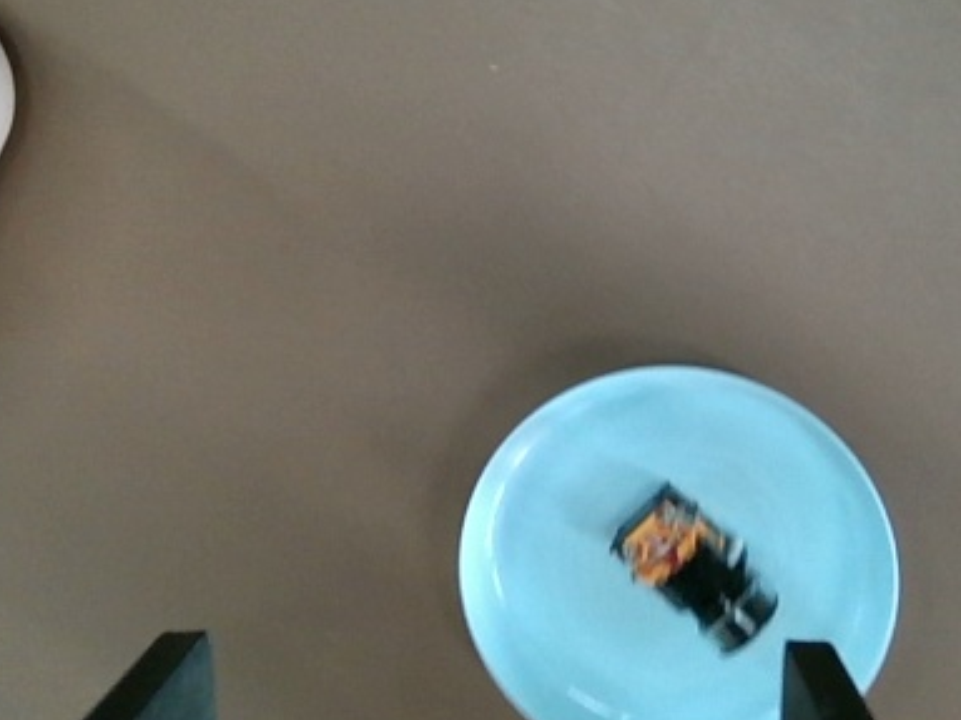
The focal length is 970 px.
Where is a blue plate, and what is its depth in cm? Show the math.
Location: (600, 663)
Edge pixels: (513, 703), (837, 438)
Apparent size = sqrt((837 - 513)**2 + (703 - 438)**2) = 419 px
Physical size ~ 18.2 cm
Distance = focal length * physical size / apparent size = 970 * 18.2 / 419 = 42.1 cm
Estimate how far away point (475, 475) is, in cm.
43.3
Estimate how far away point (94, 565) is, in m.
0.466
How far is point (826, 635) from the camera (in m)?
0.411
